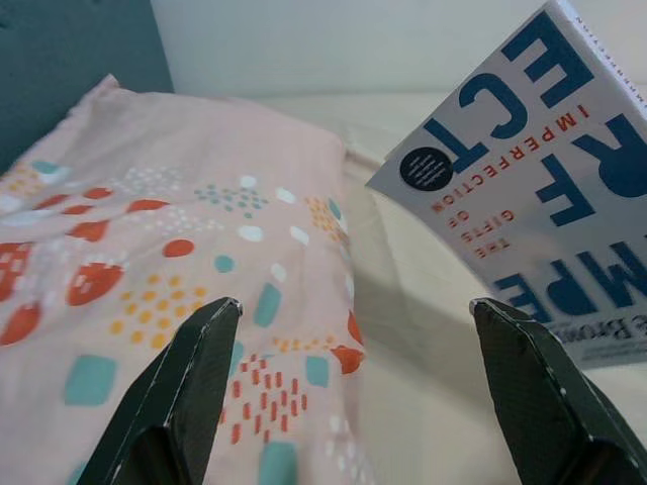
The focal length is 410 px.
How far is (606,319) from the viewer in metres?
0.25

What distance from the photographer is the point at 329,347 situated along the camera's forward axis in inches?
10.49

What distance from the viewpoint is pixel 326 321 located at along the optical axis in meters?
0.28

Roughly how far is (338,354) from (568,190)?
165mm

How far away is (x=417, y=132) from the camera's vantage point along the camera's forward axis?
24.8 cm

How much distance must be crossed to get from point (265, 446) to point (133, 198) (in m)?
0.22

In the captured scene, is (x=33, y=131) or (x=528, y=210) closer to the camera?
(x=528, y=210)

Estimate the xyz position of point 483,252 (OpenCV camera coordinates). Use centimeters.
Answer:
(10.4, 0.7, 27.3)

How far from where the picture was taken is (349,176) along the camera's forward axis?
62.2 centimetres

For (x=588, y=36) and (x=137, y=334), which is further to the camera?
(x=137, y=334)

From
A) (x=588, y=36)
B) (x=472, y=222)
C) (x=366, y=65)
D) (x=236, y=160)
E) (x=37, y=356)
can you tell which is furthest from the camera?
(x=366, y=65)

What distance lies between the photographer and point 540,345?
0.08 m

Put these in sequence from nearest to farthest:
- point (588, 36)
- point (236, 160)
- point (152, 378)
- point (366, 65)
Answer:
point (152, 378) → point (588, 36) → point (236, 160) → point (366, 65)

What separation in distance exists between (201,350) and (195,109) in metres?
0.50

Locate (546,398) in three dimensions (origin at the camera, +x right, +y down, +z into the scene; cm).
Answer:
(4.1, 2.9, 7.6)

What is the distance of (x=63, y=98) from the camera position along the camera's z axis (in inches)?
20.41

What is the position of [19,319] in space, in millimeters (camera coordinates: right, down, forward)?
(-173, 44, 232)

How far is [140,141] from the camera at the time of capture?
43.4 centimetres

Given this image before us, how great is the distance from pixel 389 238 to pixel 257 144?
0.621 ft

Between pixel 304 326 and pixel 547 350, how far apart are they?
19.8 cm

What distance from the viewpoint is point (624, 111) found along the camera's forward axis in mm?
187

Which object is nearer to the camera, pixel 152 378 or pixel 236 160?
pixel 152 378

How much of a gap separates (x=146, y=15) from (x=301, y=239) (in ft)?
2.31
